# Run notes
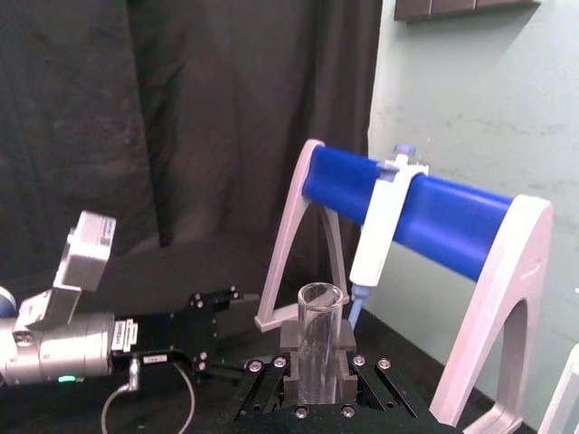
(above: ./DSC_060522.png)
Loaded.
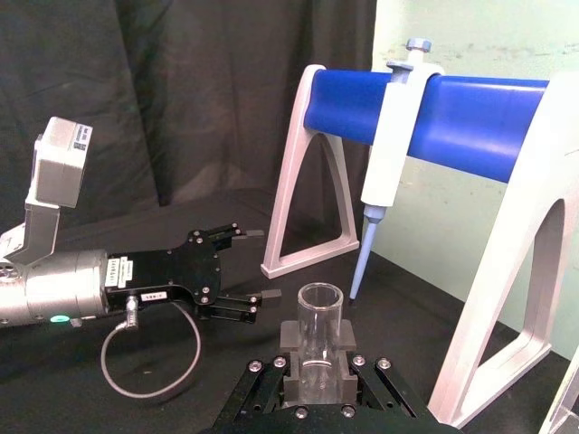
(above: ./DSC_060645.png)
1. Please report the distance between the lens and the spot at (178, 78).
Roughly 67.5 cm.
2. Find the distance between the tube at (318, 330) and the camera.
Roughly 14.2 cm.
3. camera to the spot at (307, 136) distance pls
Roughly 45.9 cm.
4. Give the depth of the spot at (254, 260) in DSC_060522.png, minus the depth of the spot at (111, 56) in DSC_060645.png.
13.6 cm.
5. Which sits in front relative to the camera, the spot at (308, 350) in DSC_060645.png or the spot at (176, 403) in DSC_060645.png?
The spot at (308, 350) in DSC_060645.png.
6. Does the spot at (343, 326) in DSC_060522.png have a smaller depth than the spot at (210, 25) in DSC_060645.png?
Yes.
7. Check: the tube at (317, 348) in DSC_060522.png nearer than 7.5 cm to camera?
No.
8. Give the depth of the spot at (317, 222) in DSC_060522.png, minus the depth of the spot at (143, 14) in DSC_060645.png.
33.4 cm.
